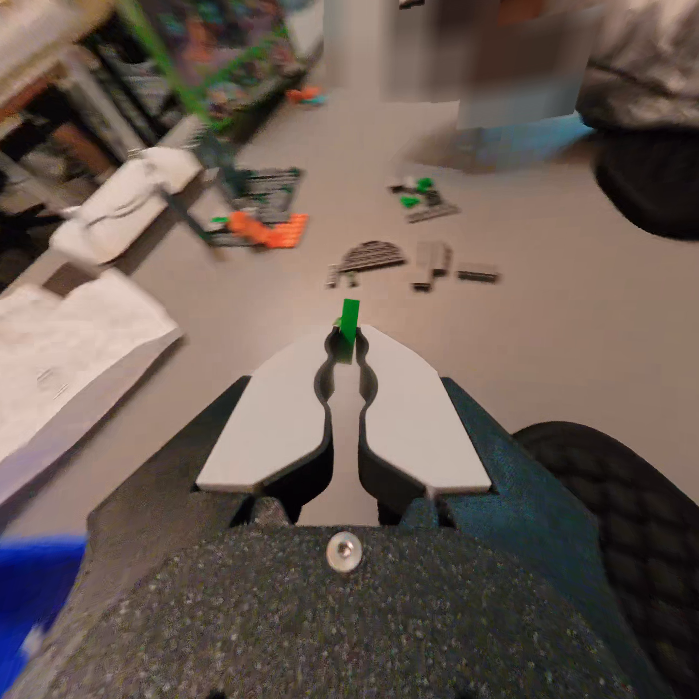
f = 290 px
please estimate depth for the small green lego plate at x=348, y=322
Options: 295 mm | 138 mm | 202 mm
138 mm

Give me the direct distance from the dark half-round plate at x=368, y=257 to the small green lego plate at x=348, y=322.
Options: 307 mm | 551 mm | 95 mm | 170 mm
170 mm

Which has more distance from the camera: the dark half-round plate at x=368, y=257 or the grey table at x=529, y=340?
Options: the dark half-round plate | the grey table
the dark half-round plate

